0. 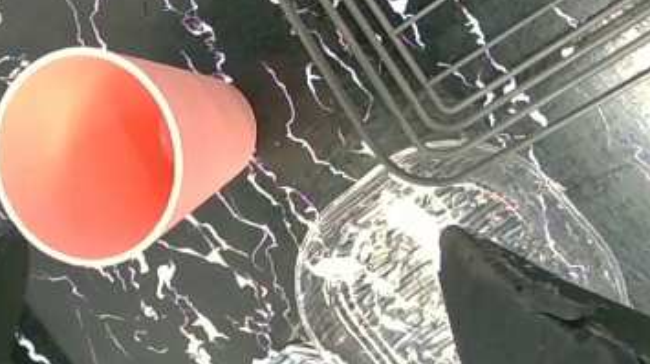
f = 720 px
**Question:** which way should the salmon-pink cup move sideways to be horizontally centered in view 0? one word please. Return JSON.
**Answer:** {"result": "right"}

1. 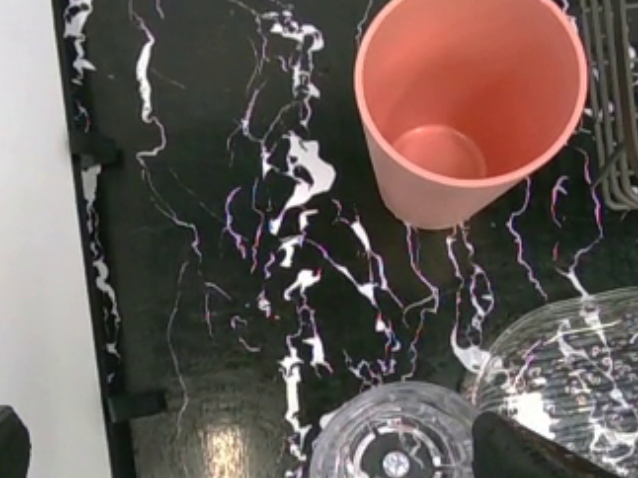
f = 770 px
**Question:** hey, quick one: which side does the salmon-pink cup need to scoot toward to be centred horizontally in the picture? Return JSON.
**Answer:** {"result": "left"}

